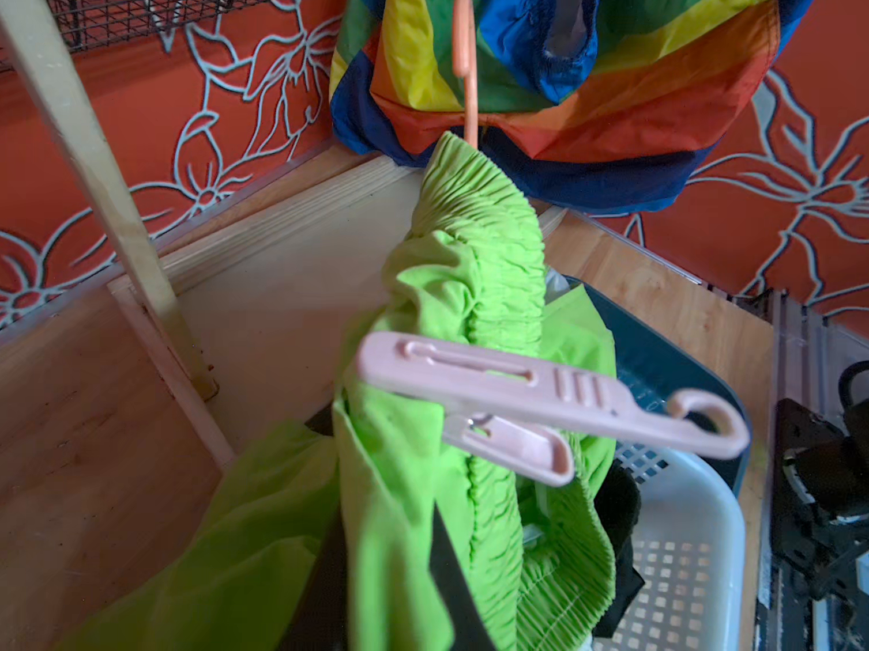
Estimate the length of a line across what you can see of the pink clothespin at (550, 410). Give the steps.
Real span ≈ 3.3 cm
Endpoints: (537, 481), (559, 364)
Span in pixels = sqrt((559 - 537)^2 + (481 - 364)^2) = 119 px
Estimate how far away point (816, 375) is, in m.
0.525
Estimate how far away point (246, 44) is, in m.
0.476
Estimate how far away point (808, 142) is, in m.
0.500
